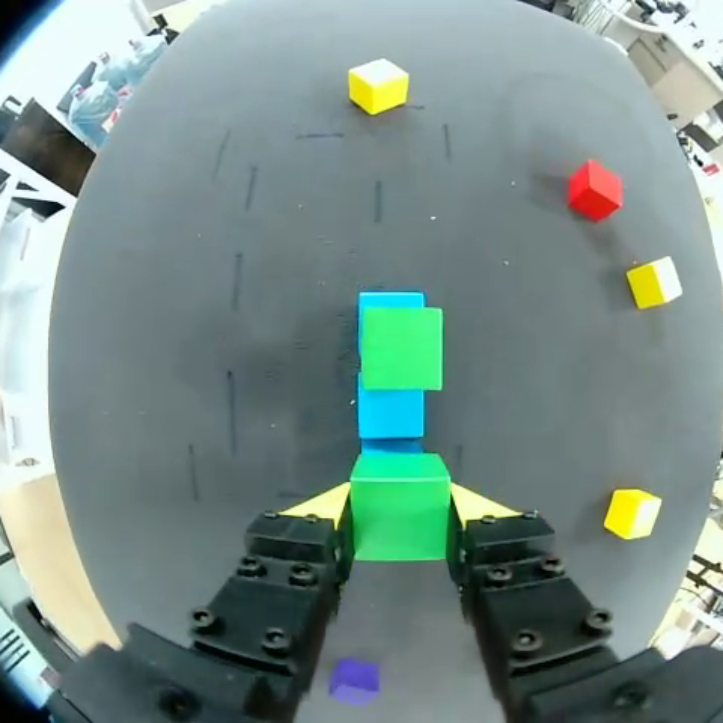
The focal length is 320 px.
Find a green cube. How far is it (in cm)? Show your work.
Location: (401, 345)
Opposite edges: (360, 348), (442, 348)
Size in pixels = 442 - 360 = 82 px
Real size ≈ 3.0 cm
Distance = focal length * real size / size in pixels = 320 * 3.0 / 82 = 11.7 cm
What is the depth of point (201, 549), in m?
0.16
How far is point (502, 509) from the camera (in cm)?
8.2
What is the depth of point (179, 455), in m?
0.16
